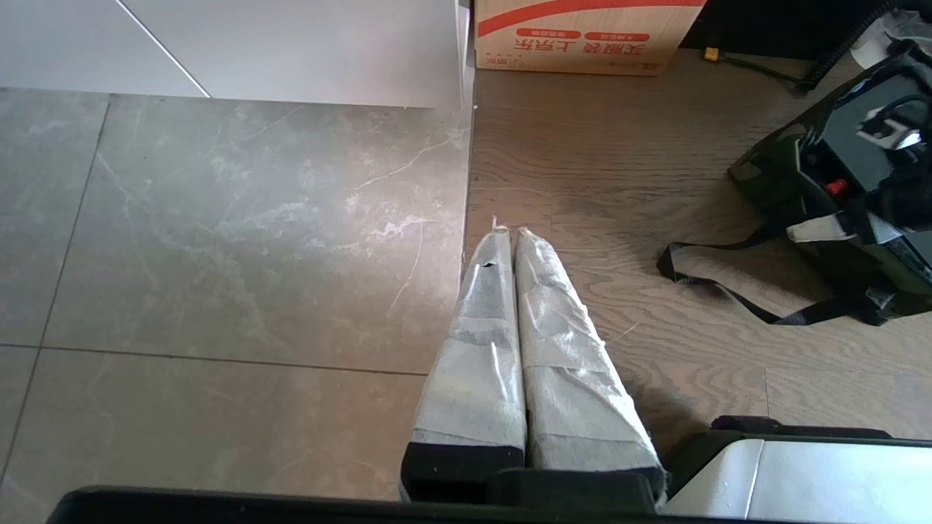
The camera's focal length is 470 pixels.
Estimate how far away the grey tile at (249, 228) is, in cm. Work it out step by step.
Physical size ≈ 59.8 cm
Edges: (81, 216), (460, 243)
Size in pixels = √((460 − 81)² + (243 − 216)²) = 380 px
Depth = focal length × physical size ÷ size in pixels = 470 × 59.8 ÷ 380 = 74.0 cm
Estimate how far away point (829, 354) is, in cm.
66.9
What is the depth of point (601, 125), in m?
0.757
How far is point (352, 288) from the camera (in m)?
0.696
